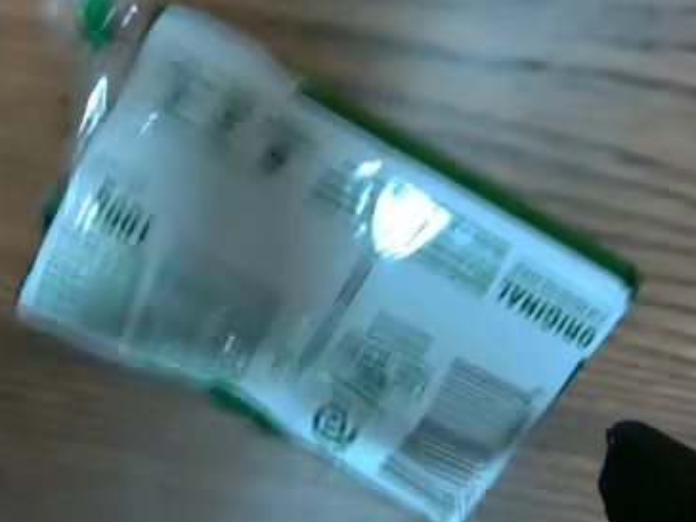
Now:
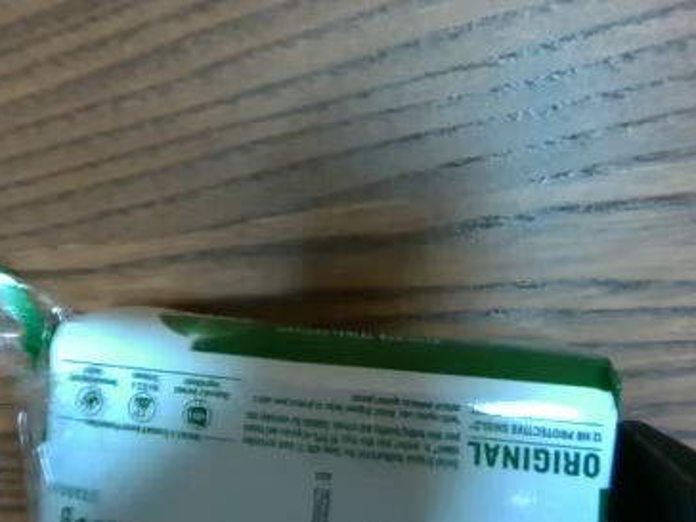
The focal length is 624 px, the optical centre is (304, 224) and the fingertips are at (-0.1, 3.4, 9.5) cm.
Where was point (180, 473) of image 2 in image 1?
[237, 199]
